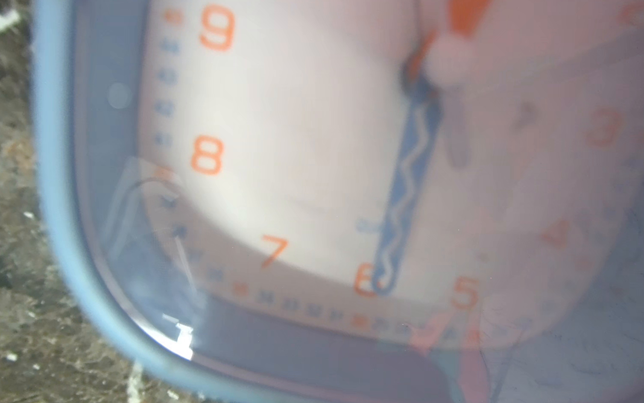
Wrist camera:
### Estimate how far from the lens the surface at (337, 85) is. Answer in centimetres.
From the viewpoint of this photo, the surface at (337, 85) is 4.0 centimetres away.

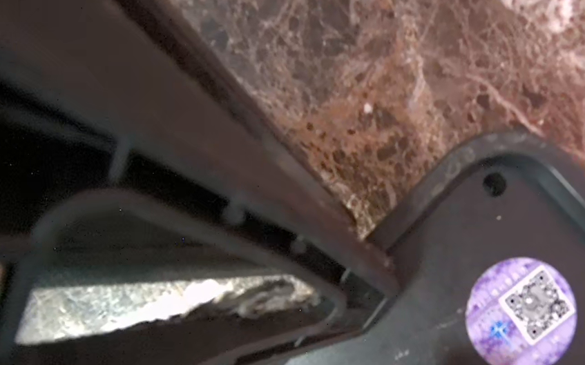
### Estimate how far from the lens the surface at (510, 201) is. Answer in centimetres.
From the viewpoint of this photo, the surface at (510, 201) is 9.3 centimetres away.

